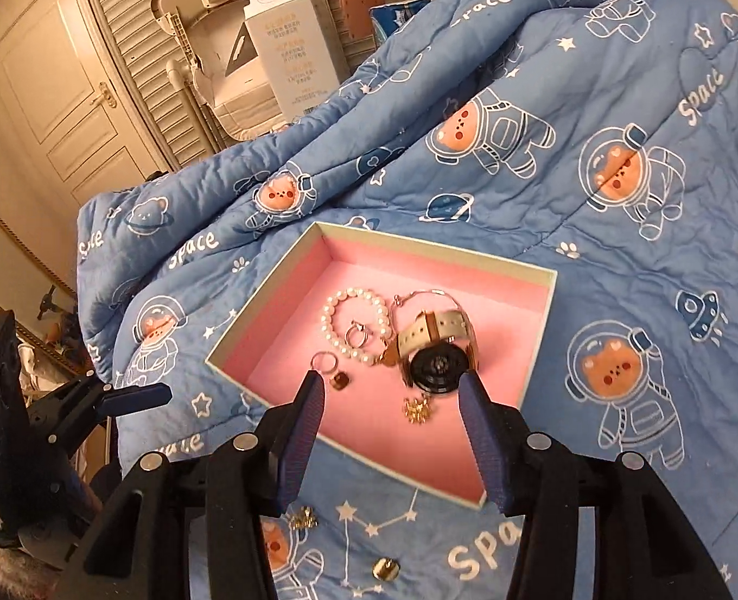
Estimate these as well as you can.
How much more distant than pixel (644, 341) is pixel (303, 220)? 6.9 inches
how far away is pixel (303, 220) from pixel (103, 309) 11.2 inches
What's the range from the camera to pixel (103, 309)? 12.8 inches
What is the Euclidean distance between pixel (211, 441) and pixel (644, 341)? 13.2 inches
Let me know the depth of pixel (211, 441). 8.9 inches
Pixel (553, 501): less than 1 inch from camera? No
How far apart, point to point, are pixel (440, 512) and pixel (490, 212)? 9.8 inches
